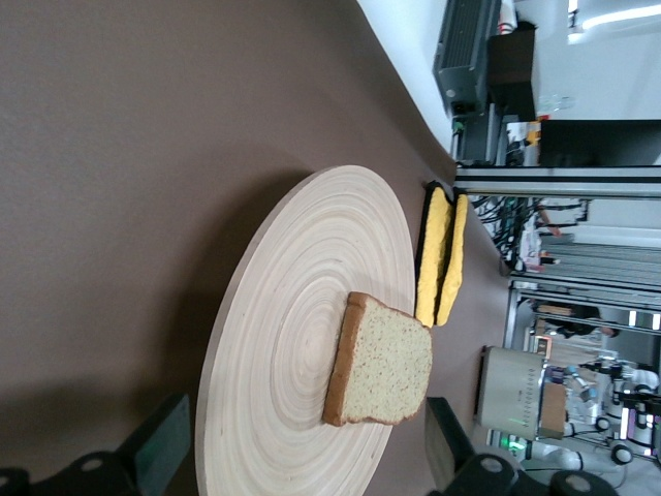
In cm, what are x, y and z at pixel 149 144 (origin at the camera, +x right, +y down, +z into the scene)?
(-9.2, -5.4, 19.9)

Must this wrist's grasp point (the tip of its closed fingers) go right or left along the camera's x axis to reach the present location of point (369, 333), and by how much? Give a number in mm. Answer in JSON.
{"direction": "right", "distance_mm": 43}

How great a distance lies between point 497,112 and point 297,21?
1.962ft

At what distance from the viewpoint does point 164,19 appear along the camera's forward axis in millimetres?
201

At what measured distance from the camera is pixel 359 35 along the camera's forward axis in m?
0.38

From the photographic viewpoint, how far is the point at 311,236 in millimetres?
294

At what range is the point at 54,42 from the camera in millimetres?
159

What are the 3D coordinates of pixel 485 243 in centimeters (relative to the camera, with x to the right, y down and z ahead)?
(42.8, -2.6, 112.4)

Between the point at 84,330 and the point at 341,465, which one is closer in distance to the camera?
the point at 84,330

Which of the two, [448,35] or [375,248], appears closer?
[375,248]

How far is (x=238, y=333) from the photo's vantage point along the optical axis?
0.22 meters

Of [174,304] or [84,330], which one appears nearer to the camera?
[84,330]

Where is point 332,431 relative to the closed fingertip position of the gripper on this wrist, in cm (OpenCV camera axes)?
(0.9, 10.0, 19.8)

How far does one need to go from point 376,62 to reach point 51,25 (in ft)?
1.06

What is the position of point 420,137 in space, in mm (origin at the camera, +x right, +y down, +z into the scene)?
(122, -160, 560)

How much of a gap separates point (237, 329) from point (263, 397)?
79mm

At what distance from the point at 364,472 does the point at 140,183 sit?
336 millimetres

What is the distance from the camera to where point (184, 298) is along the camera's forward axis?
22.6 cm

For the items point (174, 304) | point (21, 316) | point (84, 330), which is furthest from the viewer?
point (174, 304)

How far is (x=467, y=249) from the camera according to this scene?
0.90 m

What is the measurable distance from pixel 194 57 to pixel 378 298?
27.8 centimetres

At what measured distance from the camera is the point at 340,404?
345 mm

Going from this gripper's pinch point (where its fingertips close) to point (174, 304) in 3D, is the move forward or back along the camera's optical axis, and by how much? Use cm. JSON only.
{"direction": "forward", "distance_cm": 5.6}

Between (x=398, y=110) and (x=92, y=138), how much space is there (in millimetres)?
377

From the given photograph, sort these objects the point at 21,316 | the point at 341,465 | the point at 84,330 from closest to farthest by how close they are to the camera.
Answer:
the point at 21,316, the point at 84,330, the point at 341,465

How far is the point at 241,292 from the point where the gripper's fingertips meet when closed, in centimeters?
7.1

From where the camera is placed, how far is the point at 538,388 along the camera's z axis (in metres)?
1.13
